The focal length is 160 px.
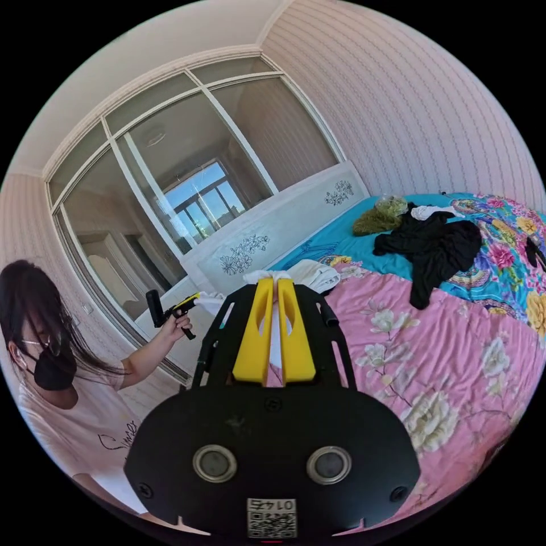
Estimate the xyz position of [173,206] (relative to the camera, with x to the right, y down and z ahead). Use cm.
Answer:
(-89.6, -62.9, 116.3)

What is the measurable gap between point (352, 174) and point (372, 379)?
1.744 metres

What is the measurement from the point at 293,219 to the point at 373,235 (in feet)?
2.152

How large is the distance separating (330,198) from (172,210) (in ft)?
4.597

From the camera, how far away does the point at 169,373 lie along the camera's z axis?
4.288 ft

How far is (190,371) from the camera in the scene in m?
1.481

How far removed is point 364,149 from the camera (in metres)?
1.128

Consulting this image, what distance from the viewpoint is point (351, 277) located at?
2.454ft

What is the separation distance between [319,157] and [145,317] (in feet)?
8.076

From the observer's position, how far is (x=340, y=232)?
1.193 m

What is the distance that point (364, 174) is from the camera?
132.7cm

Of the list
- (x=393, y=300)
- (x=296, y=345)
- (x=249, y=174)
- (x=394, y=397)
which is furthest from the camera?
(x=249, y=174)

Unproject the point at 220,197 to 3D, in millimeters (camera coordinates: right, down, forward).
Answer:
(-500, -749, 1333)

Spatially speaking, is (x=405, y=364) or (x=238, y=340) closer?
(x=238, y=340)

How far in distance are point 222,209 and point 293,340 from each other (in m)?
1.525

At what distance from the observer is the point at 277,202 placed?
1222mm

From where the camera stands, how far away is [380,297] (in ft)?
1.837

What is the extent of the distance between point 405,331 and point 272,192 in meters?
1.366

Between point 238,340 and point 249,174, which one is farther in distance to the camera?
point 249,174

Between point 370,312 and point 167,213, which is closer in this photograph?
point 370,312

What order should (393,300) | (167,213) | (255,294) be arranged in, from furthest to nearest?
(167,213), (393,300), (255,294)

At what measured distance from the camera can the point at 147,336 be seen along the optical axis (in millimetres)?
1227

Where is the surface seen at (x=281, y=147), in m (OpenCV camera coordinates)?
(0.078, -1.370, 1.357)
